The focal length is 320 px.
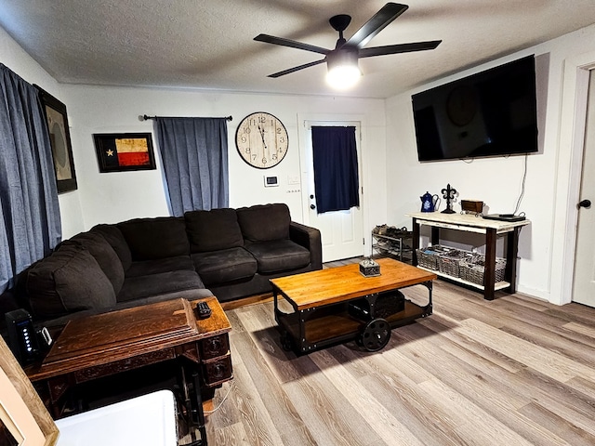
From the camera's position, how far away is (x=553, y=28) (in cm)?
252

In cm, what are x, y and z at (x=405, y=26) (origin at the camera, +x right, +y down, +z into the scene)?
(79, -144, 232)

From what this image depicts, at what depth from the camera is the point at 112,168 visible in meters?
3.56

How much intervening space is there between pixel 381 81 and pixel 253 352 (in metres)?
3.30

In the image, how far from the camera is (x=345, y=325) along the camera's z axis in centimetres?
248

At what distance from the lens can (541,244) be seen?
303 centimetres

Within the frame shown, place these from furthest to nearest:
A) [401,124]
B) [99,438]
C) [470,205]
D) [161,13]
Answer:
[401,124]
[470,205]
[161,13]
[99,438]

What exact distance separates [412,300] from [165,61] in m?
3.23

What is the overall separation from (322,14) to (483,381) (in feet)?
8.34

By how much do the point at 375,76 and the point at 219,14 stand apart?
2.09 meters

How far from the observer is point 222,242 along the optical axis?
11.8 feet

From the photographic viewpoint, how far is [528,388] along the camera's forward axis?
1.86 meters

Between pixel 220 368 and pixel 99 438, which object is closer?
pixel 99 438

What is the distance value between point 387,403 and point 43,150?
2.94 m

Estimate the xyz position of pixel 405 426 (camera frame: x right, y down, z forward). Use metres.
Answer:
(0.56, 1.06, 1.65)

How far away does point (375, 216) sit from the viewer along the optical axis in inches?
195

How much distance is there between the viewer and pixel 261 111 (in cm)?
411

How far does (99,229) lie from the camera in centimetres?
300

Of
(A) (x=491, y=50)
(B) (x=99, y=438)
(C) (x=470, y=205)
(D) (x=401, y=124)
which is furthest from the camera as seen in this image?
(D) (x=401, y=124)

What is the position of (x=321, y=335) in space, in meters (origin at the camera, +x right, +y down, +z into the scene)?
(0.18, 0.84, 2.36)

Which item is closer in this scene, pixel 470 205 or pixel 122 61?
pixel 122 61

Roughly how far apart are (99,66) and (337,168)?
2963 mm

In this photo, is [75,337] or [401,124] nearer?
[75,337]
